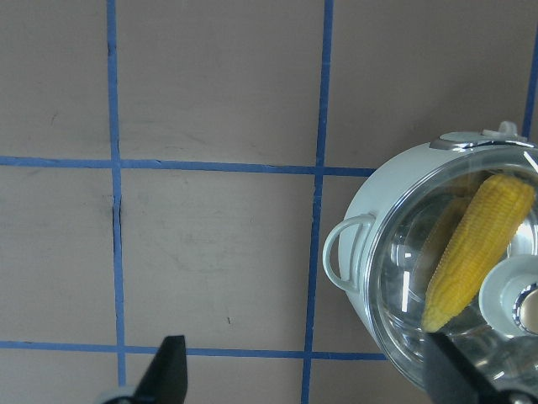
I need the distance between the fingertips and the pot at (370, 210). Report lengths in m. 0.225
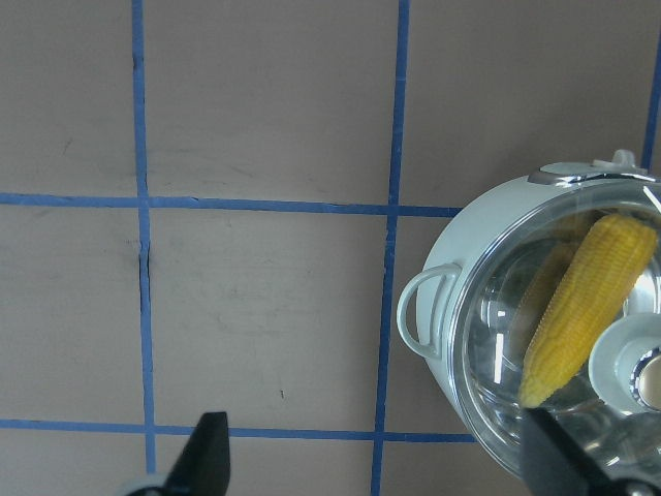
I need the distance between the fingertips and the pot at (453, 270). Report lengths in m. 0.207
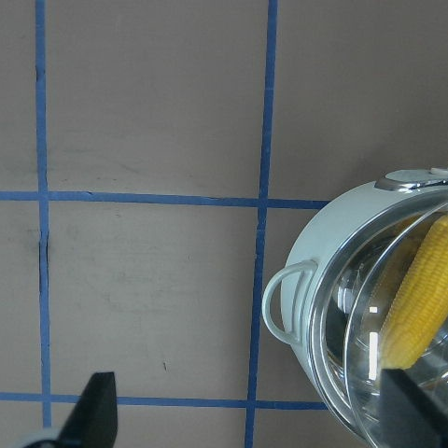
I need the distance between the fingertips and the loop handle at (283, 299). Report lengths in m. 0.278
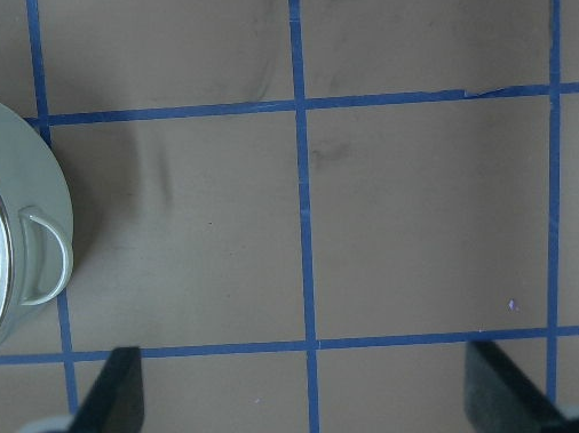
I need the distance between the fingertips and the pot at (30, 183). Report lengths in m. 0.341
